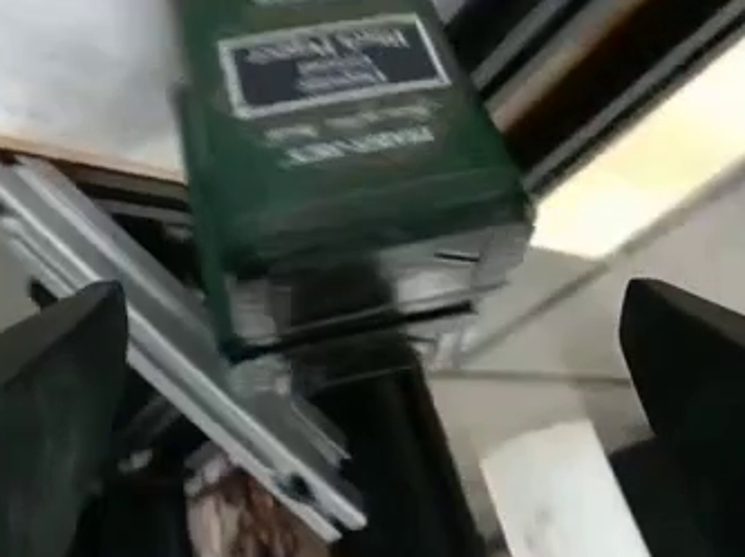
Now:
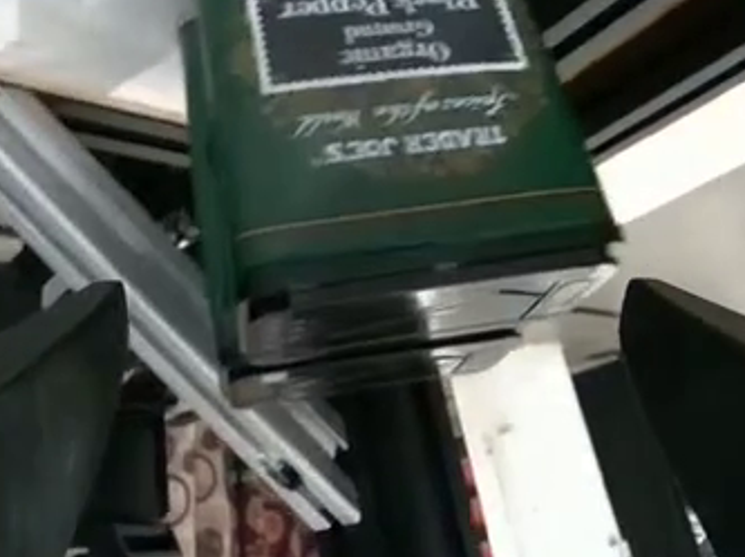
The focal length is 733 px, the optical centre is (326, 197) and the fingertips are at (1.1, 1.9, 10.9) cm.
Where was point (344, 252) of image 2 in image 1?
[309, 227]
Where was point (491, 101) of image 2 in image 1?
[420, 110]
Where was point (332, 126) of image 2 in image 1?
[293, 137]
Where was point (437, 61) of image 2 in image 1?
[375, 83]
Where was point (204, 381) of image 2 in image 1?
[210, 399]
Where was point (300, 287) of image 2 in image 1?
[276, 255]
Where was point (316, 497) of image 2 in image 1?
[325, 507]
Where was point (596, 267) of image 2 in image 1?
[515, 227]
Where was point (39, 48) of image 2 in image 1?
[58, 118]
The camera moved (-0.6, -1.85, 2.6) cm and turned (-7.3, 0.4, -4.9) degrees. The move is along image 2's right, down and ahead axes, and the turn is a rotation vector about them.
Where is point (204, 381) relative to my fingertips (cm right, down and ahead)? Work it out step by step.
In image 1: (210, 399)
Lens distortion: small
With the camera's turn undone = (210, 399) rotated by (7.3, -0.4, 4.9) degrees = (195, 291)
Disparity in y = 291 - 381 = -90 px
Pixels from centre = 291 - 197 = 94 px
Depth = (focal length × move down - pixels from centre × move ahead) / disparity = (733 × (-1.85) - 94 × 2.6) / (-90) = (-1356.05 - 244.4) / (-90) = -1600.45 / (-90) = 17.8 cm
Right of the camera = (x - centre x) × depth / focal length = (204 - 326) × 17.8 / 733 = -3.0 cm
Down from the camera = (y - centre y) × depth / focal length = (381 - 197) × 17.8 / 733 = 4.5 cm
Offset = (right, down, depth) - fingertips = (-3.0, 4.5, 17.8) - (1.1, 1.9, 10.9) = (-4.1, 2.6, 6.9) cm
Would closing now pinch that exact spot? no
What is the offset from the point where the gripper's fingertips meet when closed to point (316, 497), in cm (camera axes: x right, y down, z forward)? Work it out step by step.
In image 1: (325, 507)
Lens distortion: small
With the camera's turn undone = (325, 507) rotated by (7.3, -0.4, 4.9) degrees = (299, 401)
Disparity in y = 401 - 497 = -96 px
Pixels from centre = 401 - 197 = 204 px
Depth = (focal length × move down - pixels from centre × move ahead) / disparity = (733 × (-1.85) - 204 × 2.6) / (-96) = (-1356.05 - 530.4) / (-96) = -1886.45 / (-96) = 19.7 cm
Right of the camera = (x - centre x) × depth / focal length = (316 - 326) × 19.7 / 733 = -0.3 cm
Down from the camera = (y - centre y) × depth / focal length = (497 - 197) × 19.7 / 733 = 8.1 cm
Offset = (right, down, depth) - fingertips = (-0.3, 8.1, 19.7) - (1.1, 1.9, 10.9) = (-1.4, 6.2, 8.8) cm
Would closing now pinch that exact spot? no
